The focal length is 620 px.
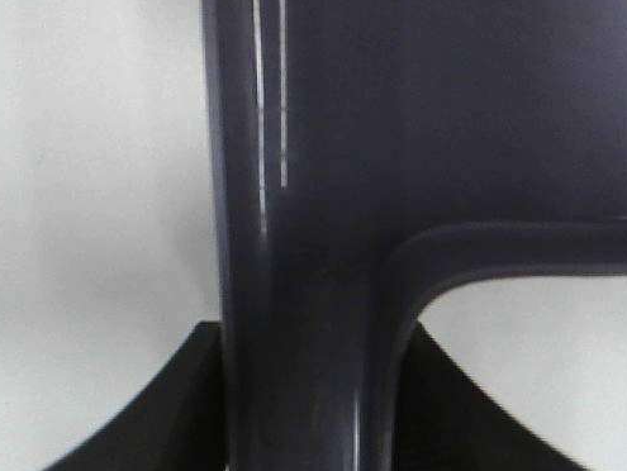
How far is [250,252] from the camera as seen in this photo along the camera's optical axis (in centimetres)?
13.1

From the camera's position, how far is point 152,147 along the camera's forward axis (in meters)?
0.14

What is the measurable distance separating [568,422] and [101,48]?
0.14 meters

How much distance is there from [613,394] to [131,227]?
0.412 ft

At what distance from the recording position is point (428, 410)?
90mm

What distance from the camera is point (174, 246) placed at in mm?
146

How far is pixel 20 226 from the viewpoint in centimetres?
14.4

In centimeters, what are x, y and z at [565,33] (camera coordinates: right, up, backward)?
(4.8, 3.8, -11.8)

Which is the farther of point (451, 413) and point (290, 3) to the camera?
point (290, 3)

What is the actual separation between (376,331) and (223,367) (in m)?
0.04

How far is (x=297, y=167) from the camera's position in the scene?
4.91 inches

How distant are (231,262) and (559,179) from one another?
6.9 cm

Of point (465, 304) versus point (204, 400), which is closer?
point (204, 400)

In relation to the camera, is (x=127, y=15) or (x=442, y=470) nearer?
(x=442, y=470)

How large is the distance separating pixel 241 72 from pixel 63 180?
50 mm

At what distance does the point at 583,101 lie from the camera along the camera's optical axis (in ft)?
0.40

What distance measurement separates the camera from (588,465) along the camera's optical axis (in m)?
0.17

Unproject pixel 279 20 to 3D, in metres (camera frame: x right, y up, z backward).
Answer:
(-0.007, 0.041, -0.117)

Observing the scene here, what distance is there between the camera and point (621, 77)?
12.1 cm

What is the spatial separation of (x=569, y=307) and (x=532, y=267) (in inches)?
0.87

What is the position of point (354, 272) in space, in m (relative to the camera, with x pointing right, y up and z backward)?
(0.008, -0.008, -0.130)
